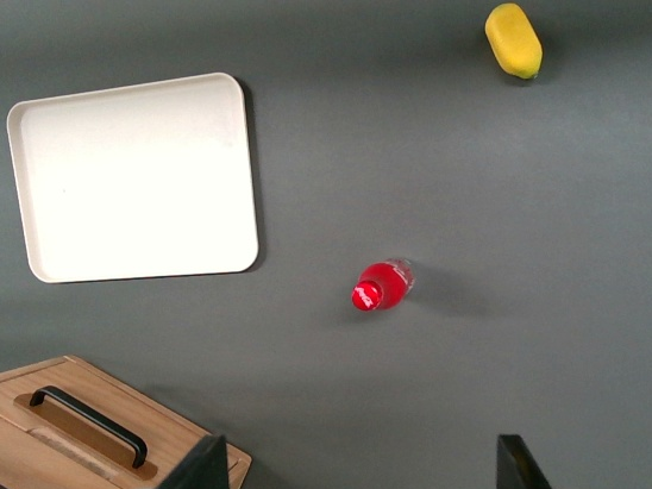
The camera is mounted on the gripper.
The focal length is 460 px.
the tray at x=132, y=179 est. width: 0.27 m.
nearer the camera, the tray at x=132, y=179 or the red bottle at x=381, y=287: The red bottle.
